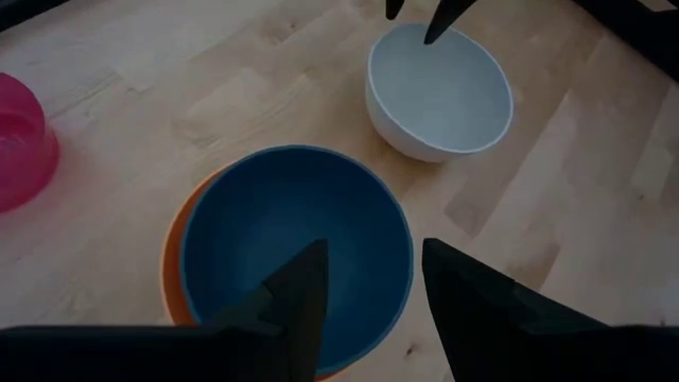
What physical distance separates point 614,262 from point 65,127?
575 millimetres

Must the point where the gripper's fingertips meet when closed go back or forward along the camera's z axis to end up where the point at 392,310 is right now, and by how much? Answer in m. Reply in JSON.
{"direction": "forward", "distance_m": 0.102}

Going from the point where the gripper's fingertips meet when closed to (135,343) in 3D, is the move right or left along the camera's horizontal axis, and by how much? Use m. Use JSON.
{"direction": "left", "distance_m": 0.031}

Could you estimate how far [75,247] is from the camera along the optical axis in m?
0.26

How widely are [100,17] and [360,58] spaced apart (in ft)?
0.88

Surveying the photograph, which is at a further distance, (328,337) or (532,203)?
(532,203)

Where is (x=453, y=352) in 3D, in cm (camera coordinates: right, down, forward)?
(2.7, 3.9, 8.3)

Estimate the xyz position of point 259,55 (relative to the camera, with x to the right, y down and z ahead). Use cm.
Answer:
(-8.9, -14.9, 36.7)

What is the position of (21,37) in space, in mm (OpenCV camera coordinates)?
(-291, -142, 309)

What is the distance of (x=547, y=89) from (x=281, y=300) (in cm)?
51.9

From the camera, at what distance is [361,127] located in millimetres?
367

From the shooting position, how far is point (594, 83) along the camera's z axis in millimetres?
493

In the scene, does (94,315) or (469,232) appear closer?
(94,315)

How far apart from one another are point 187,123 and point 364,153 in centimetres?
17.4

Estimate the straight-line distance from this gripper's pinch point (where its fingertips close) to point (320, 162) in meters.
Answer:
0.14

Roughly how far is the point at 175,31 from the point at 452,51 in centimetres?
29.1

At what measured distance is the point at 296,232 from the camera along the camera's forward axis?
10.19 inches

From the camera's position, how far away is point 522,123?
16.89 inches

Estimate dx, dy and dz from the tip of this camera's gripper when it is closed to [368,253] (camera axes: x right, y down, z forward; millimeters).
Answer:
(9, 23, 138)

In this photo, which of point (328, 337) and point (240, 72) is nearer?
point (328, 337)

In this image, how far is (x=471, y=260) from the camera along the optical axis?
86mm

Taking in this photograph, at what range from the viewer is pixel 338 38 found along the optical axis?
40.3 cm

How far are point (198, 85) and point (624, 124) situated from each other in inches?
21.89

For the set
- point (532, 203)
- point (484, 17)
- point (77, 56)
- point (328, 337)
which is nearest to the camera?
point (328, 337)

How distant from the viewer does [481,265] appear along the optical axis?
8.2cm

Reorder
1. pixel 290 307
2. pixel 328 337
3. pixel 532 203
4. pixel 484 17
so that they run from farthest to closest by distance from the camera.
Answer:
1. pixel 484 17
2. pixel 532 203
3. pixel 328 337
4. pixel 290 307

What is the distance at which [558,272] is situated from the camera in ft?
1.20
